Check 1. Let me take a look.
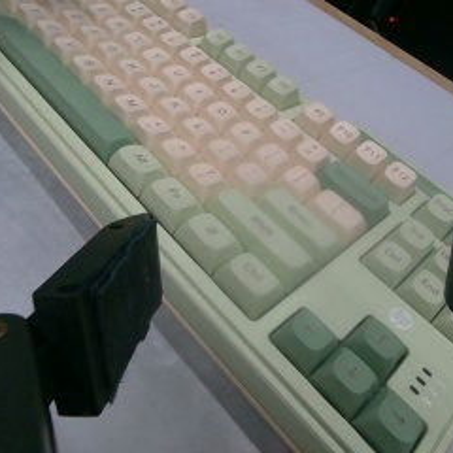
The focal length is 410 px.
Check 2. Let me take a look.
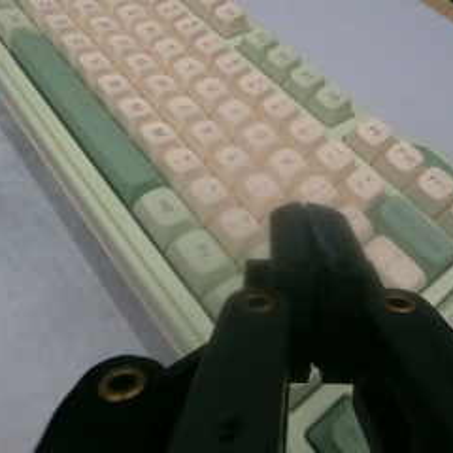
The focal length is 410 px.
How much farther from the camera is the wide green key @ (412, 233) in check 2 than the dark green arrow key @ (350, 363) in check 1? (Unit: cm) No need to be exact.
3

